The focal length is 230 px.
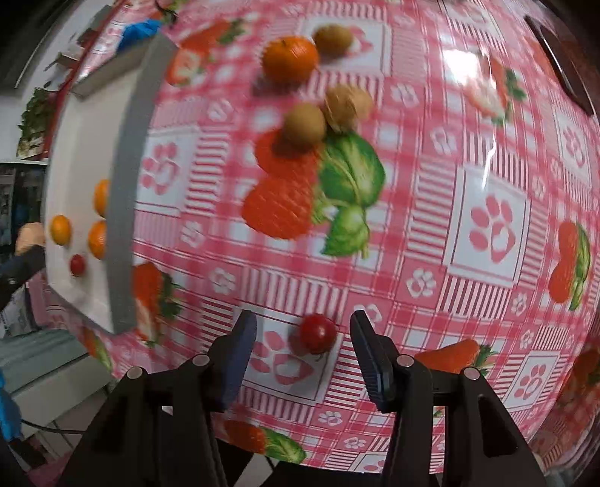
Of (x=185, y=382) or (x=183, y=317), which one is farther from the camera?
(x=183, y=317)

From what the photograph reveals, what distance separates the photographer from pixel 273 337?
0.495ft

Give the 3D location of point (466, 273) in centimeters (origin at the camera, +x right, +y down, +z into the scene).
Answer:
(10.9, 1.8, 12.3)

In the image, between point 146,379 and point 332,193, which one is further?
point 332,193

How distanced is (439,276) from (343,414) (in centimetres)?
12.7

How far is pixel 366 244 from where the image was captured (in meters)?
0.14

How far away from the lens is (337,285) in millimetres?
141

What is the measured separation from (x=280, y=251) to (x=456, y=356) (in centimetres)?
14.9

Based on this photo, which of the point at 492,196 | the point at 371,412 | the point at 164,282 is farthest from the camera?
the point at 164,282

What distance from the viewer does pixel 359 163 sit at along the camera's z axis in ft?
0.44

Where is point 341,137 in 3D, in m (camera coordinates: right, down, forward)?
(0.026, -0.067, 0.134)

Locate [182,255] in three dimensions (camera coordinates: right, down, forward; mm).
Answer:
(-88, 8, 160)

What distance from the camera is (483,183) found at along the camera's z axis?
0.12 metres

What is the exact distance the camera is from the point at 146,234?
0.17 meters

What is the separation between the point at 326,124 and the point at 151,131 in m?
0.15

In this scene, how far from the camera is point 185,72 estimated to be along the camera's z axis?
152 mm

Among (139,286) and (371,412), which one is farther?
(139,286)

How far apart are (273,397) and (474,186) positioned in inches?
8.41

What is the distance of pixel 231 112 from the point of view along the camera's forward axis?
0.478ft

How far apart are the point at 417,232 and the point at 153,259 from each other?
0.20m

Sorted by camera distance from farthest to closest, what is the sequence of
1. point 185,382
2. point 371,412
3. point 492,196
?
point 371,412 → point 492,196 → point 185,382

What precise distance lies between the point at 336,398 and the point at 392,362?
0.10 m

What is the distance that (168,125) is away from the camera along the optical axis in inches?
6.19
